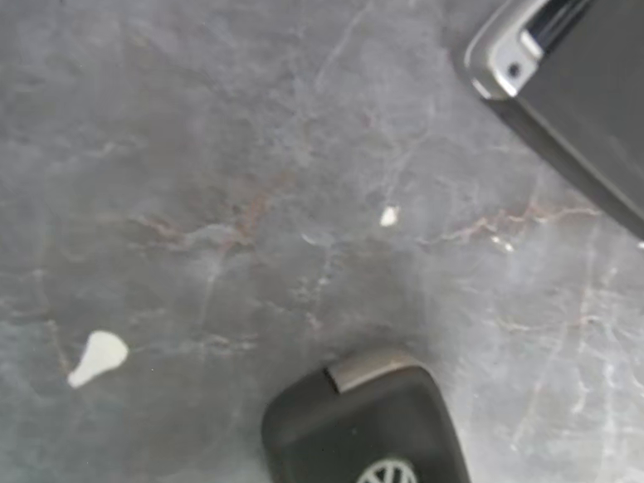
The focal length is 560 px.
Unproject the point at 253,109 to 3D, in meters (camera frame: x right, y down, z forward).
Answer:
(-0.011, -0.021, 0.092)

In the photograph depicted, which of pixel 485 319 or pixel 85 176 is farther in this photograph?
pixel 485 319

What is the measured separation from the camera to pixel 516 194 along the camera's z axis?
108 mm

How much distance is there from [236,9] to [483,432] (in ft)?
0.306

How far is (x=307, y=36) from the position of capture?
92mm

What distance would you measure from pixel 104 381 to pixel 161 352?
0.011 metres

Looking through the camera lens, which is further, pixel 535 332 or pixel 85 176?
pixel 535 332

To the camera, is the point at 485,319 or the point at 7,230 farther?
the point at 485,319

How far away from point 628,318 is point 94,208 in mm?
111

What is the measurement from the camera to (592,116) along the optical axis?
3.67 inches

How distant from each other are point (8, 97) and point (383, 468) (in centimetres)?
8.3

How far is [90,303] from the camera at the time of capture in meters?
0.094

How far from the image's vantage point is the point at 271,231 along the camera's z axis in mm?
98

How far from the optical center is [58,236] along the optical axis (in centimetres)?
9.0

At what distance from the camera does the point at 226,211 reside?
0.314ft

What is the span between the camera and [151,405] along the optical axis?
101mm

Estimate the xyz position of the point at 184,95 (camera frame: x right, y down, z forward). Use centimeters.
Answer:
(-2.2, -2.2, 8.9)

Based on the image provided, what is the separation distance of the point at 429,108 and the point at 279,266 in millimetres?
38

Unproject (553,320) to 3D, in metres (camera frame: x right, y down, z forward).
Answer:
(0.049, 0.015, 0.117)

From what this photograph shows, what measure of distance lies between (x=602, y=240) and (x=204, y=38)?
8.7cm

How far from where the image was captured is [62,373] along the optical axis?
9.6cm
